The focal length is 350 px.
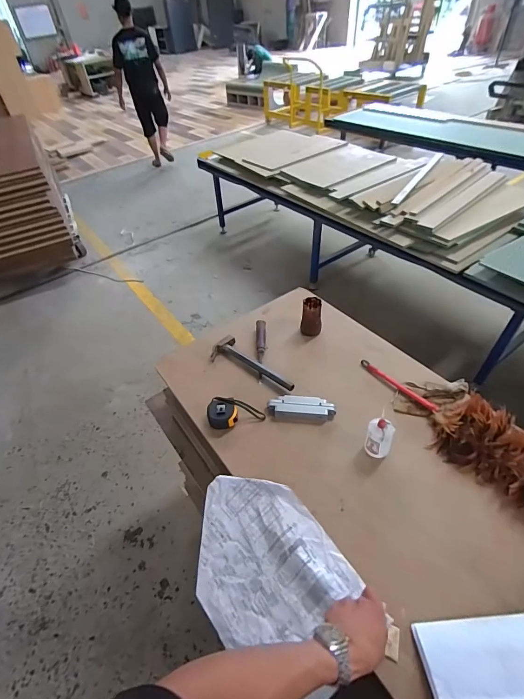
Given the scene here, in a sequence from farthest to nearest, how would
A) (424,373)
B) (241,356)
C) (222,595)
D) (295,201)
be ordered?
(295,201) → (241,356) → (424,373) → (222,595)

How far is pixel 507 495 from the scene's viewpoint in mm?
722

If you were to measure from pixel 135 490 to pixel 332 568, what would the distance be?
49.33 inches

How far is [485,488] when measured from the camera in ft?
2.439

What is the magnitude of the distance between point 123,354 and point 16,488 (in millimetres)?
918

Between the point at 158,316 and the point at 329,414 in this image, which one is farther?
the point at 158,316

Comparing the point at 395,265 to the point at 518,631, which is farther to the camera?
the point at 395,265

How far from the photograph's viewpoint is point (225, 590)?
69.0cm

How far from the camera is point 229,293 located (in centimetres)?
266.4

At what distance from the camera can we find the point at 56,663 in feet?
3.908

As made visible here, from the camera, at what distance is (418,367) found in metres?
0.966

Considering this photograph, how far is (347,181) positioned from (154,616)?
7.801ft

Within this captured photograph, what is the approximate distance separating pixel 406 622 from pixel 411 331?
6.701ft

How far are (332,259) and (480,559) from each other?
6.994 feet

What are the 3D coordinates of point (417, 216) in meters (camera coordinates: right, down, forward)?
(0.748, -0.640, 1.749)

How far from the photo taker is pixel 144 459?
1.743m

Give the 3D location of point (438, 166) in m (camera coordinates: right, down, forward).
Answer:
(1.005, -1.042, 2.086)

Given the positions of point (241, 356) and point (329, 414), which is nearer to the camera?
point (329, 414)

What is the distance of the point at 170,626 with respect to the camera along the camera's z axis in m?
1.240

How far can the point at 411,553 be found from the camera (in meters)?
0.671

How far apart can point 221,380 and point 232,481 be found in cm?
30.1

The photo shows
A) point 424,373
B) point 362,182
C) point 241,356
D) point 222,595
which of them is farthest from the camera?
point 362,182

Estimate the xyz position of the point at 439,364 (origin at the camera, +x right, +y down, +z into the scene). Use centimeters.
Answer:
(112.0, 10.0, 226.7)
